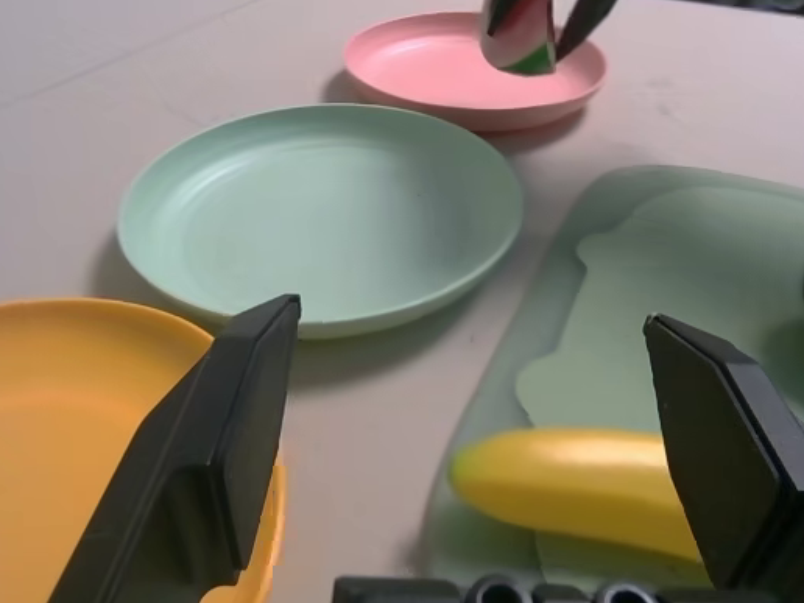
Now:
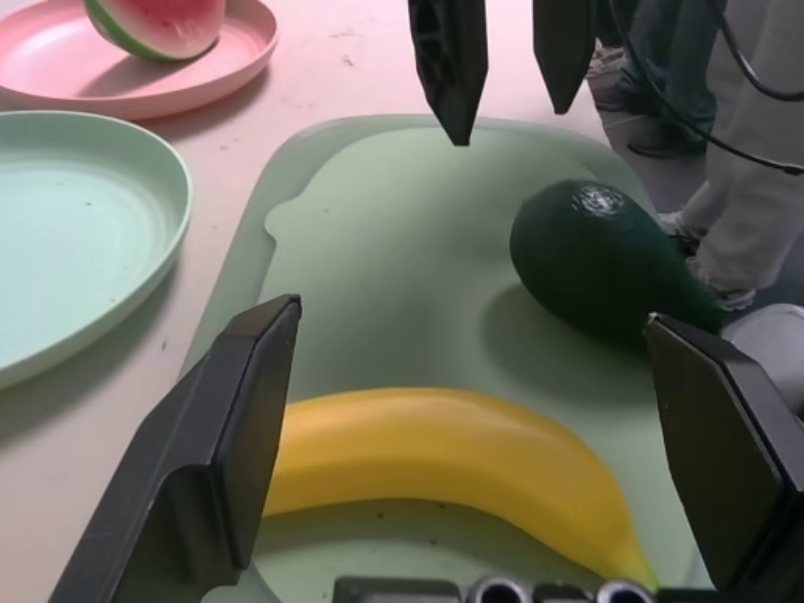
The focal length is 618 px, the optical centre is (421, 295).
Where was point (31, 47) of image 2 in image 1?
[386, 54]
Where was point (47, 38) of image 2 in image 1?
[399, 48]
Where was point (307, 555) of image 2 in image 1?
[595, 583]
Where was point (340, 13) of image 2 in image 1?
[664, 63]
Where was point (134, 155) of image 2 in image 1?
[469, 160]
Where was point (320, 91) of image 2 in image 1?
[638, 135]
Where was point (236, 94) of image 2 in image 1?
[556, 123]
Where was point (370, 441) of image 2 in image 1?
hidden
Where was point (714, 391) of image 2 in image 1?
on the gripper
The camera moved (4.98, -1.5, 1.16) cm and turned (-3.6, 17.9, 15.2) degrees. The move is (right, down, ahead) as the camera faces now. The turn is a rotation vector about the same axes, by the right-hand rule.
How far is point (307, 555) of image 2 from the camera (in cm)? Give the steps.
Match in image 1: (595, 583)
Lens distortion: small
With the camera's turn undone = (595, 583) rotated by (3.6, -17.9, -15.2) degrees = (457, 497)
Parallax in x = 457 - 307 = 150 px
Pixels from centre = 457 - 421 = 36 px
Depth = (focal length * move right - pixels from centre * move ahead) / parallax = (618 * 4.98 - 36 * 1.16) / 150 = (3077.64 - 41.76) / 150 = 3035.88 / 150 = 20.2 cm
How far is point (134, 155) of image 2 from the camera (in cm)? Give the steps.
Match in image 1: (469, 160)
Lens distortion: small
With the camera's turn undone = (469, 160) rotated by (3.6, -17.9, -15.2) degrees = (229, 132)
Parallax in x = 229 - 134 = 95 px
Pixels from centre = 229 - 421 = -192 px
Depth = (focal length * move right - pixels from centre * move ahead) / parallax = (618 * 4.98 - (-192) * 1.16) / 95 = (3077.64 - (-222.72)) / 95 = 3300.36 / 95 = 34.7 cm
